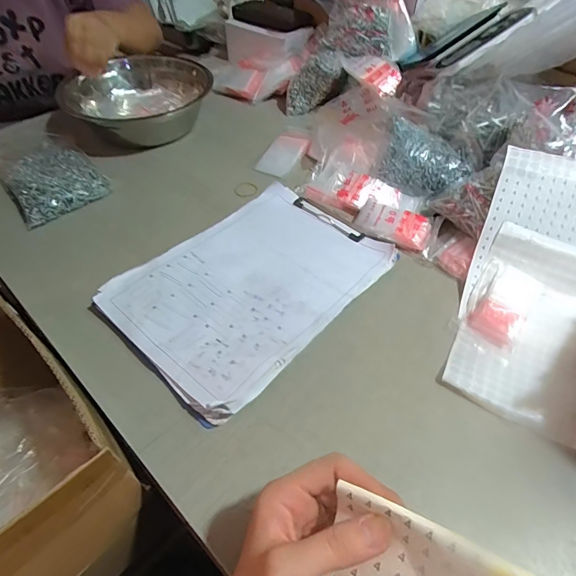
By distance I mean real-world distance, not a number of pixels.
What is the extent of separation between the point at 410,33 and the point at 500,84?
0.794 feet

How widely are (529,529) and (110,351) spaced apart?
1.334ft

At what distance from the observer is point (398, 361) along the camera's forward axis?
0.419 metres

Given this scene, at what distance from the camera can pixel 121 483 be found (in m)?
0.348

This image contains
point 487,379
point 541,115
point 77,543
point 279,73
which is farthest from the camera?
point 279,73

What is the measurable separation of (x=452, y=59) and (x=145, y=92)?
1.680ft

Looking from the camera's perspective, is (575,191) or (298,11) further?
(298,11)

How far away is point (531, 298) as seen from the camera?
1.478ft

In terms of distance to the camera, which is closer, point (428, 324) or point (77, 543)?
point (77, 543)

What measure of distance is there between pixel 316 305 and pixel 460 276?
18.3 centimetres

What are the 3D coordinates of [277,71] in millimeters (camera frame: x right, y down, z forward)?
(-20, -398, 748)

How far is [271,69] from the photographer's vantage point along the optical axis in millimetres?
747

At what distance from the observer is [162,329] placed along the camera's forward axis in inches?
16.63

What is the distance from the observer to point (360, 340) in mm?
431

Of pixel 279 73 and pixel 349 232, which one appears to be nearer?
pixel 349 232

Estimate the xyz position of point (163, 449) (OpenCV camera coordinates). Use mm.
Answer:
(-111, 144, 362)

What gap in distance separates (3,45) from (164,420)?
0.832 m

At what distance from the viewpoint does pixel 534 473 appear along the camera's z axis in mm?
343

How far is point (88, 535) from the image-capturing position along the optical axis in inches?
13.60

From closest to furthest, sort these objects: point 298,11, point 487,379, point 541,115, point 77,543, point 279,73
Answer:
point 77,543
point 487,379
point 541,115
point 279,73
point 298,11

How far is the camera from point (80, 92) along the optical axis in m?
0.669

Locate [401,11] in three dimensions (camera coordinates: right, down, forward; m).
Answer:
(0.192, -0.468, 0.688)

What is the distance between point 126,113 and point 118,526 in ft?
2.118
